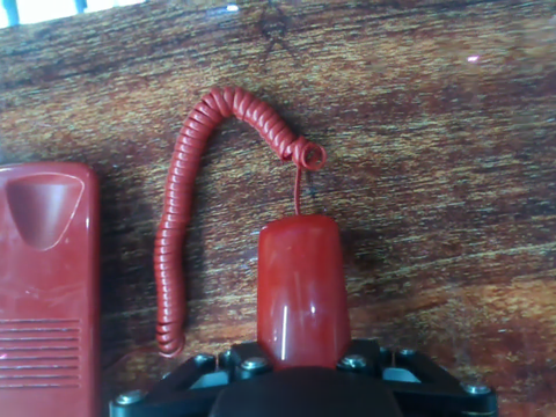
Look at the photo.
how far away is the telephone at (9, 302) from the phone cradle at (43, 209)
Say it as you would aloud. Five centimetres
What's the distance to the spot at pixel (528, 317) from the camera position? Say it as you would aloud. Thirty centimetres
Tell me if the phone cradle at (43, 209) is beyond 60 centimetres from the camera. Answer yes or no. No
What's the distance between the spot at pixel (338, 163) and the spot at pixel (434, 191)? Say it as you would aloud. Six centimetres
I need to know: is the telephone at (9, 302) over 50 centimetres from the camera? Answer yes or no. No
